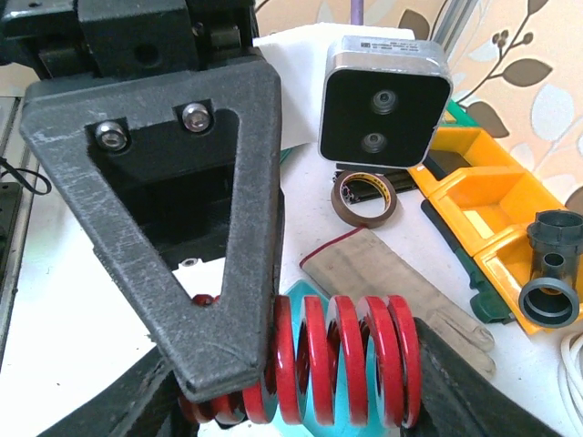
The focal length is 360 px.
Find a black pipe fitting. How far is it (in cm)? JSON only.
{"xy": [549, 302], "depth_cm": 42.1}
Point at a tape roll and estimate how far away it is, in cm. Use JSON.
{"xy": [379, 182], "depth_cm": 56.0}
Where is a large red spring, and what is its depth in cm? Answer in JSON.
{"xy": [383, 320], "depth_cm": 8.0}
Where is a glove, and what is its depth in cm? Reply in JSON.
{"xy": [355, 266], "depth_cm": 46.0}
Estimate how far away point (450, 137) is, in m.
0.643
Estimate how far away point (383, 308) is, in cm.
8.4
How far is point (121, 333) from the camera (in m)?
0.361
